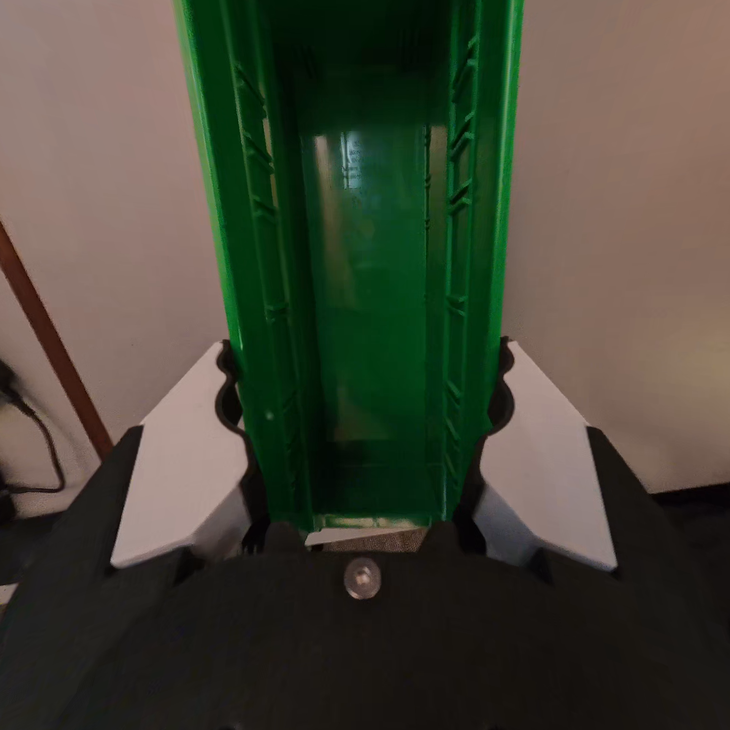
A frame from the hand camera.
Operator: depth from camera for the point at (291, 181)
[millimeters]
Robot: About 173 millimeters from the camera.
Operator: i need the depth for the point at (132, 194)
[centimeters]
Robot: I'd say 22.8 centimeters.
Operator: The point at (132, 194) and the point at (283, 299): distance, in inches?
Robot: Looks like 6.8 inches.
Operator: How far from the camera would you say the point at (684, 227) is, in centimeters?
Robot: Depth: 21.5 centimeters.
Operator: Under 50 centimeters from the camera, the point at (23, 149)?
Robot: yes
